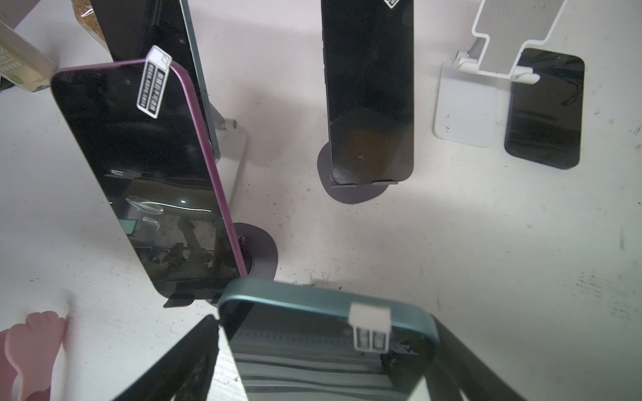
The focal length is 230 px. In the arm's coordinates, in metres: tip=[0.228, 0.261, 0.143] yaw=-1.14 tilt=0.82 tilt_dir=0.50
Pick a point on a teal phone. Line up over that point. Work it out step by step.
Teal phone: pixel (313, 368)
Where the gripper would land: (317, 325)
Error right in the image: about -0.001 m
Error up in the image: about -0.013 m
Image right, in the arm's axes = (cos(yaw), sin(yaw)) = (cos(-1.14), sin(-1.14)) = (0.418, -0.909)
Image up, in the arm's axes = (-sin(yaw), cos(yaw)) = (0.909, 0.418)
Move = error right * image right + error up * image up = -0.001 * (0.418, -0.909) + (-0.013) * (0.909, 0.418) = (-0.012, -0.005) m
Target = tip + move = (0.228, 0.261) + (-0.012, -0.005) = (0.216, 0.256) m
Length of the move = sqrt((-0.012)^2 + (-0.005)^2) = 0.013 m
Lined up to begin with (within 0.02 m)? 0.013 < 0.02, so yes
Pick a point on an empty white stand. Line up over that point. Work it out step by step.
Empty white stand: pixel (465, 104)
Where the gripper would land: (317, 325)
Error right in the image: about 0.170 m
Error up in the image: about 0.205 m
Image right, in the arm's axes = (cos(yaw), sin(yaw)) = (cos(-1.14), sin(-1.14)) = (0.418, -0.909)
Image up, in the arm's axes = (-sin(yaw), cos(yaw)) = (0.909, 0.418)
Move = error right * image right + error up * image up = 0.170 * (0.418, -0.909) + 0.205 * (0.909, 0.418) = (0.257, -0.069) m
Target = tip + move = (0.228, 0.261) + (0.257, -0.069) = (0.485, 0.192) m
Length of the move = sqrt(0.257^2 + (-0.069)^2) = 0.266 m
Lined up to begin with (within 0.02 m)? 0.266 >= 0.02, so no
